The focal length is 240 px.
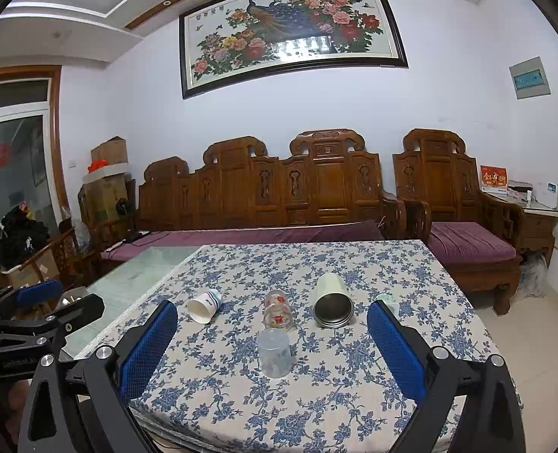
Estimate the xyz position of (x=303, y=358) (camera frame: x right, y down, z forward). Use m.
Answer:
(0.050, 0.253, 0.401)

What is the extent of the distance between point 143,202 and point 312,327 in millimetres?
2092

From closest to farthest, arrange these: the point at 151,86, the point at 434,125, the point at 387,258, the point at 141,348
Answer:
the point at 141,348, the point at 387,258, the point at 434,125, the point at 151,86

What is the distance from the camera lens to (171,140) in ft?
6.015

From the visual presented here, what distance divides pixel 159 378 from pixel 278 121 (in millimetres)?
1651

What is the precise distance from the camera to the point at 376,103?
1.382 m

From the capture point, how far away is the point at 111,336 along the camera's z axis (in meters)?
0.459

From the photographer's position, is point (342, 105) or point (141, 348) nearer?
point (141, 348)

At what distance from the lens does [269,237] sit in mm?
1442

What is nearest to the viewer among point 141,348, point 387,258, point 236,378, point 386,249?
point 141,348

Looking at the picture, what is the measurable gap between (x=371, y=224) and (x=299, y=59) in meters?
1.289

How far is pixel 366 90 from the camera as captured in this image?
137.1 centimetres

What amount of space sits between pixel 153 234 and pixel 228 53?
1654 mm

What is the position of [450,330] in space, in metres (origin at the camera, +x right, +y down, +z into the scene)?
(0.379, 0.222, 0.375)

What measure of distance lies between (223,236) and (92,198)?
4.542 ft

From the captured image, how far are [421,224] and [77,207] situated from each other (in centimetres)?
280.5

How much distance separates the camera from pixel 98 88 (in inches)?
71.42

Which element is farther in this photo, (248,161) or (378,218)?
(248,161)

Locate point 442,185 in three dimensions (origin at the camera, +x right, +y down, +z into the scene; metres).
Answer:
(1.140, -0.302, 1.337)

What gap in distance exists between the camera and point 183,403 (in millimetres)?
297

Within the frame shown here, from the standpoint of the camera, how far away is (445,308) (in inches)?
17.53

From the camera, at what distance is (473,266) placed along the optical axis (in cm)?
83.2

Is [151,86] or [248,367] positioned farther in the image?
[151,86]
